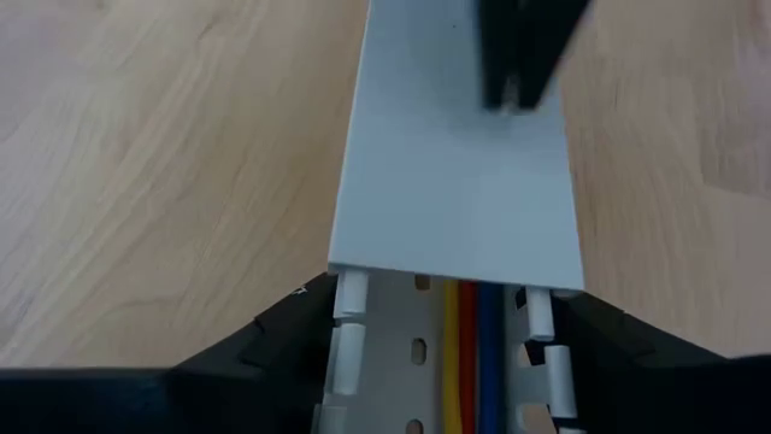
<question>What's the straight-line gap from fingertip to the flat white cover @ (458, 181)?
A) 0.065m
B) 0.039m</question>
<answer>B)</answer>
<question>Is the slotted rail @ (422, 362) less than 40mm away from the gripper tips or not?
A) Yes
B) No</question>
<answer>A)</answer>
